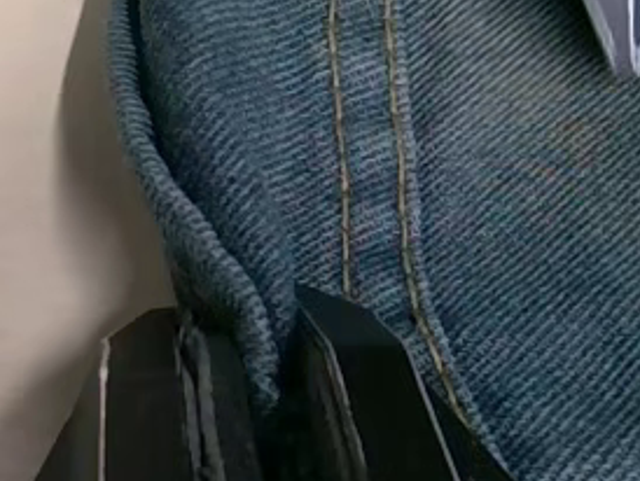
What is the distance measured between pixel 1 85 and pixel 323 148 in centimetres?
4.5

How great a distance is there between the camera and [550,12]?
0.402ft

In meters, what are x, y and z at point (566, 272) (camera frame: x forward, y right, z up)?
(0.109, 0.027, -0.004)

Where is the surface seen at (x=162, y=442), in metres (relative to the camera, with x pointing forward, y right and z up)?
(0.066, -0.012, -0.015)

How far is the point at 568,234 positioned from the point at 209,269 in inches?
1.85

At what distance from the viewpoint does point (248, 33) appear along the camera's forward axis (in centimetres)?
10.4

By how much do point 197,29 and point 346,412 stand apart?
0.050m

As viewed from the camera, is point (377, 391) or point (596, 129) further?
point (596, 129)

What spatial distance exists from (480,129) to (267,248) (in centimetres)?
3.7

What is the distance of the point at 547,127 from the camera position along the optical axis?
0.116 meters

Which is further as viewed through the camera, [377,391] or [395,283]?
[395,283]

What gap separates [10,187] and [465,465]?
0.068 metres

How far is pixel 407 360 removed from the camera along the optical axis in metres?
0.075

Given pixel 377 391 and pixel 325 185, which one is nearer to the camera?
pixel 377 391

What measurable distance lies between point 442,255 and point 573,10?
41 millimetres

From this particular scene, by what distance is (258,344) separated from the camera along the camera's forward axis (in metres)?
0.080

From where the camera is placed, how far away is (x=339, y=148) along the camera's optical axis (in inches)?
4.10

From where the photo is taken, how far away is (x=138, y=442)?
0.066m

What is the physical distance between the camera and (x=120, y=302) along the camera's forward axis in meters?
0.107

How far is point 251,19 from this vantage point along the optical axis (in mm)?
105

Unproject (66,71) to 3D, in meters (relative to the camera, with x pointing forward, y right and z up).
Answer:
(0.119, -0.034, 0.023)
